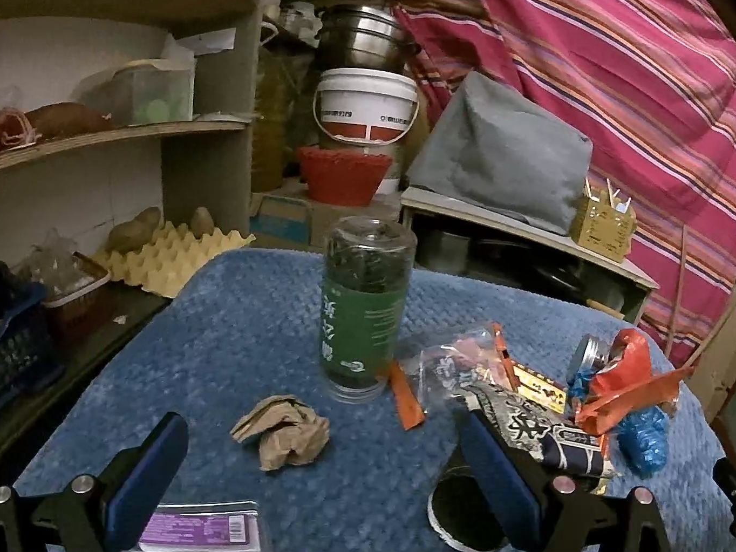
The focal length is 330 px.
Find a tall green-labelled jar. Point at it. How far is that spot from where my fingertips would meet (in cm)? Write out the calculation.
Where the fingertips would meet: pixel (321, 409), depth ≈ 13.1 cm
Tall green-labelled jar: pixel (365, 307), depth ≈ 20.4 cm
Forward = object depth - fingertip depth = 20.4 - 13.1 = 7.3 cm
Right of the fingertips ≈ 2.7 cm
Down from the fingertips ≈ -4.4 cm
Distance = sqrt(forward^2 + right^2 + down^2) = sqrt(7.3^2 + 2.7^2 + (-4.4)^2) = 8.9 cm
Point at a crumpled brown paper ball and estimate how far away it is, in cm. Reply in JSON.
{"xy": [281, 430], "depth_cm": 18.9}
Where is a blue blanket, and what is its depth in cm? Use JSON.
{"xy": [350, 517], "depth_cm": 17.1}
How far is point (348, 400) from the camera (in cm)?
25.2
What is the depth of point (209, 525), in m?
0.147
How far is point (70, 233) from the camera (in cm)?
52.5
